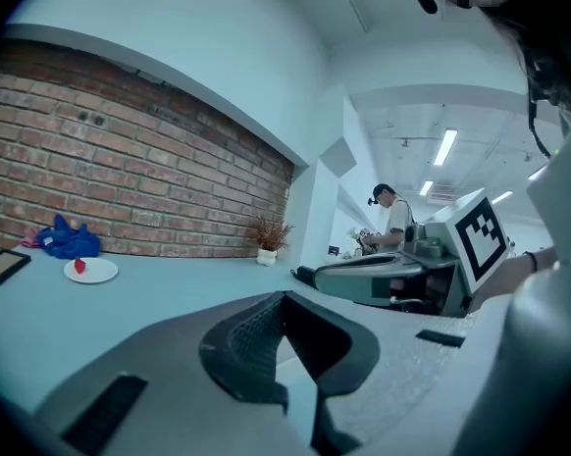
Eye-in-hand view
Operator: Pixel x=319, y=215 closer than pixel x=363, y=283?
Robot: no
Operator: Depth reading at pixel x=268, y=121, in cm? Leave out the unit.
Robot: 61.7
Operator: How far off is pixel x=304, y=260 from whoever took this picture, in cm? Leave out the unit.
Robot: 95.7
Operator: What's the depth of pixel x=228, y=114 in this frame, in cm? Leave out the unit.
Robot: 52.5
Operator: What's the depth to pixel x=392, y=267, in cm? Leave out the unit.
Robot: 11.5
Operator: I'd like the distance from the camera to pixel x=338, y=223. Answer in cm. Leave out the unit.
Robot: 199.3
